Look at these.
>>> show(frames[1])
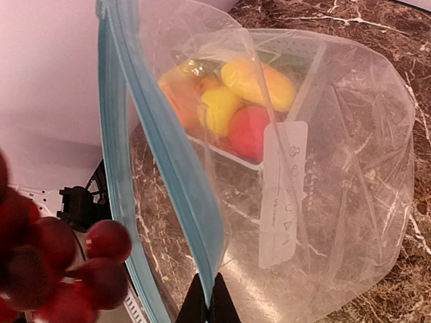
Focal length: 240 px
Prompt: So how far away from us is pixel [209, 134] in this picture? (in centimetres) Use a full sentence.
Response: Relative to the camera, pixel [209, 134] sits at a depth of 34.1 centimetres.

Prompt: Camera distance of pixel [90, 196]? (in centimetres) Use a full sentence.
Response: The camera's distance to pixel [90, 196] comes out to 46.0 centimetres.

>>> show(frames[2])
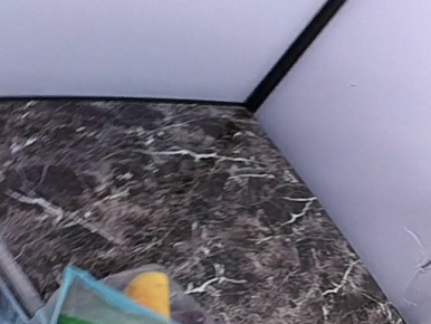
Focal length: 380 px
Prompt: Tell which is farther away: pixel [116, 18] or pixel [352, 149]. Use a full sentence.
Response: Comparing pixel [352, 149] and pixel [116, 18], the more distant object is pixel [352, 149].

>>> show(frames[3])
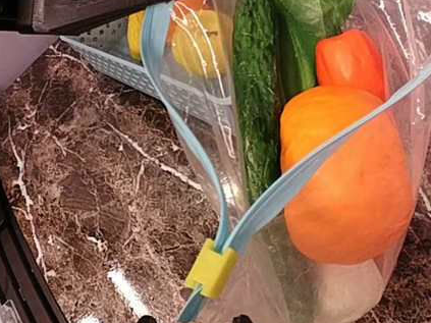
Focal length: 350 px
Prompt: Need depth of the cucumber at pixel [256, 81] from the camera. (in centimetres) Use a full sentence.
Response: Looking through the camera, the cucumber at pixel [256, 81] is about 17.6 centimetres away.

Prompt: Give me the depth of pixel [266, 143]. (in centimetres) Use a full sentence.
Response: Relative to the camera, pixel [266, 143] sits at a depth of 17.3 centimetres.

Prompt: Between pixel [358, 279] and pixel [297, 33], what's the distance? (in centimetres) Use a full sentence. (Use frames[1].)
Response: Taking depth into account, pixel [358, 279] and pixel [297, 33] are 40.1 centimetres apart.

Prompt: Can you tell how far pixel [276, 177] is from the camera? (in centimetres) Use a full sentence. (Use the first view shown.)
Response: Pixel [276, 177] appears at a camera distance of 30.1 centimetres.

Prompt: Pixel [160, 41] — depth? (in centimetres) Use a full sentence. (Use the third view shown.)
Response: Relative to the camera, pixel [160, 41] sits at a depth of 16.9 centimetres.

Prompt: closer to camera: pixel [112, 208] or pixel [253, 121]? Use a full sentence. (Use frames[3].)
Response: Pixel [112, 208] and pixel [253, 121] differ in depth, and the closer of them is pixel [253, 121].

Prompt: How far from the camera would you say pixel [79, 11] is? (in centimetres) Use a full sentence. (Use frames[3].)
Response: The z-distance from the camera to pixel [79, 11] is 13.7 centimetres.

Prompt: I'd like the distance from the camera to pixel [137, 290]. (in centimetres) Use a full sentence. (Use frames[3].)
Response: The distance from the camera to pixel [137, 290] is 32.5 centimetres.

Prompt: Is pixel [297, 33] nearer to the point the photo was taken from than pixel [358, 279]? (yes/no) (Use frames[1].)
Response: No

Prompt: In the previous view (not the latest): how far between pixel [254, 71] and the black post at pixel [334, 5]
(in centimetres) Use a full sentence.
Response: The distance separating pixel [254, 71] and the black post at pixel [334, 5] is roughly 26.4 centimetres.

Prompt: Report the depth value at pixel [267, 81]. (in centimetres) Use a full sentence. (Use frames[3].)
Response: The camera sees pixel [267, 81] at a depth of 17.8 centimetres.

